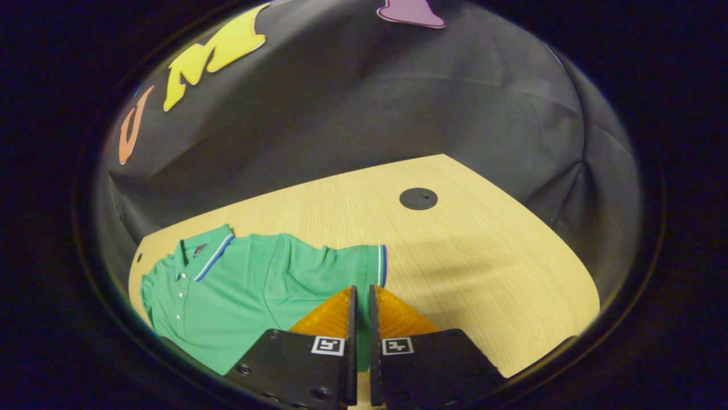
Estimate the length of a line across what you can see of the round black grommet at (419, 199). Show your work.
Physical size ≈ 6.1 cm
Edges: (399, 199), (437, 199)
Size in pixels = 437 − 399 = 38 px
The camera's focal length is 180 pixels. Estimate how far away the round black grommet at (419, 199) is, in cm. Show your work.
Depth = focal length × physical size / size in pixels = 180 × 6.1 / 38 = 28.9 cm
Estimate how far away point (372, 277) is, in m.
0.166
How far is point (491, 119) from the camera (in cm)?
26.0
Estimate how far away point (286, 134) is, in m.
0.297
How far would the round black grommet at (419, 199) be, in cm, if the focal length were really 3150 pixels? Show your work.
Depth = focal length × physical size / size in pixels = 3150 × 6.1 / 38 = 505.7 cm
